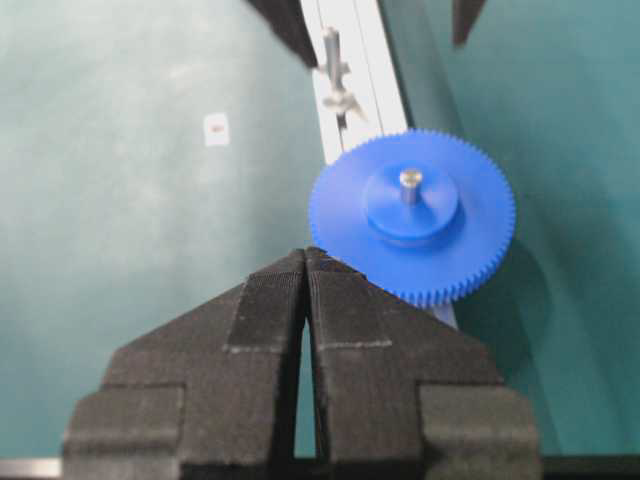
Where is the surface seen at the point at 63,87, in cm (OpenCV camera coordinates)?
(-20.9, -13.4, 53.7)

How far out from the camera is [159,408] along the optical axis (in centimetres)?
7.4

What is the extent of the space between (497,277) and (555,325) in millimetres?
45

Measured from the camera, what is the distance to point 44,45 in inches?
22.26

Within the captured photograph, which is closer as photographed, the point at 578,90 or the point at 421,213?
the point at 421,213

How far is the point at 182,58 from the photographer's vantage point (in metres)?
0.538

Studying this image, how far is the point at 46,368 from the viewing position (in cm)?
41.0

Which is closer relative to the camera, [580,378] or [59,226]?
[580,378]

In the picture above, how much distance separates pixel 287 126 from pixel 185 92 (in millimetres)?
94

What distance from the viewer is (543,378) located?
37.3 cm

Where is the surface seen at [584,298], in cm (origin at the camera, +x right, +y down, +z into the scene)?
(16.3, 3.0, 39.4)

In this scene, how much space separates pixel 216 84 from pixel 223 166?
0.083m

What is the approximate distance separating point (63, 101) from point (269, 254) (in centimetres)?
23.4

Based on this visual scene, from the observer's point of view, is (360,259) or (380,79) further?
(380,79)

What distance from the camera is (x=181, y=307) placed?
0.421 metres

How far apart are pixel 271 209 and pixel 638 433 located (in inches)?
10.32

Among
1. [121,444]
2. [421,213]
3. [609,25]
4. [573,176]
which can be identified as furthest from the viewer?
[609,25]

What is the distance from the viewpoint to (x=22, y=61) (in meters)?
0.558

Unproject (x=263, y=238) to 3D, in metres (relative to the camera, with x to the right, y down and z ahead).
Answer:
(-0.036, -0.007, 0.441)

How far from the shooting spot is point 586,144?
0.450m

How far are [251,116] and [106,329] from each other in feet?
0.630

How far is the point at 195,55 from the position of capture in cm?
53.8

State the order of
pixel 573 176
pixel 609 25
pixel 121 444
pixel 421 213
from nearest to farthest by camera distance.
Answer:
pixel 121 444 → pixel 421 213 → pixel 573 176 → pixel 609 25
